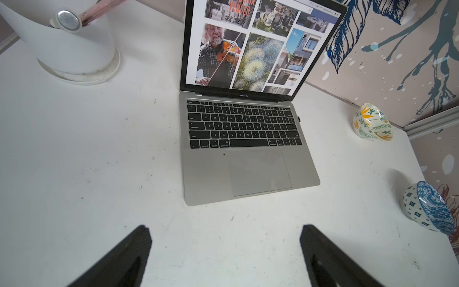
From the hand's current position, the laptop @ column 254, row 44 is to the right.
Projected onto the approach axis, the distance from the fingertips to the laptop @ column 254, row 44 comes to 11 in.
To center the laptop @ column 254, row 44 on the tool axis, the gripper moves 2 in right and 4 in up.
